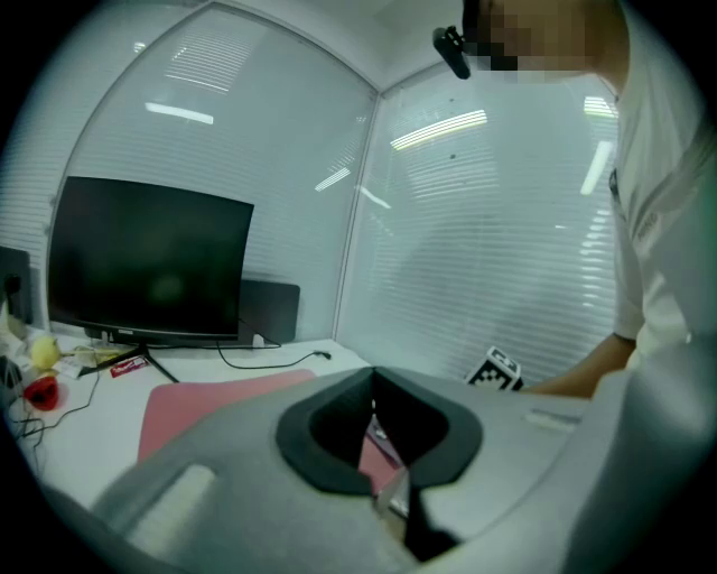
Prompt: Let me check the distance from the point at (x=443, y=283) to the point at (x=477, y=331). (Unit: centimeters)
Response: about 18.6 cm

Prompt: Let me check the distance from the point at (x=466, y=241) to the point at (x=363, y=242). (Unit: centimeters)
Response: about 45.5 cm

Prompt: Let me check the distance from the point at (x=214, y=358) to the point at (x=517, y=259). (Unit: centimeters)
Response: about 97.2 cm

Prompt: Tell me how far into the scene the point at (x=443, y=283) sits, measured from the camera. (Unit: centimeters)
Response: about 52.7 cm

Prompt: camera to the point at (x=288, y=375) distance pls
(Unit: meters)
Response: about 0.461 m

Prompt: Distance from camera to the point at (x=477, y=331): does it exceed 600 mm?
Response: no

